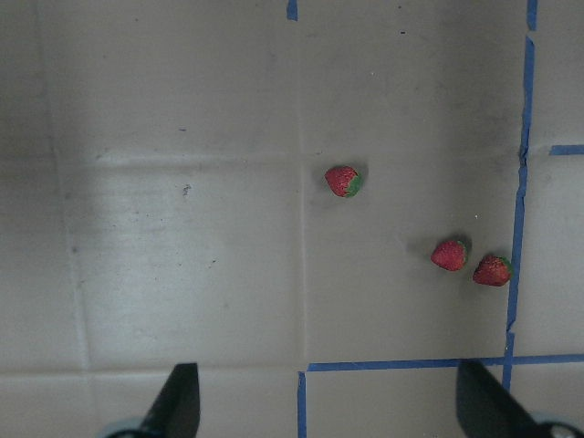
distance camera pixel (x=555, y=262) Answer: 47.0 centimeters.
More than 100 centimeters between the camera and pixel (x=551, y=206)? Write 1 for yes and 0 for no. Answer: 0
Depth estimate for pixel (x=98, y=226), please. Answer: 45.3 centimeters.
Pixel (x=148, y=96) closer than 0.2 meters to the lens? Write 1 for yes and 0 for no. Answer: 0
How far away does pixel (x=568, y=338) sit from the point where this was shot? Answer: 48.8 centimeters.
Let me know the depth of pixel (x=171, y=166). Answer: 44.2 centimeters.
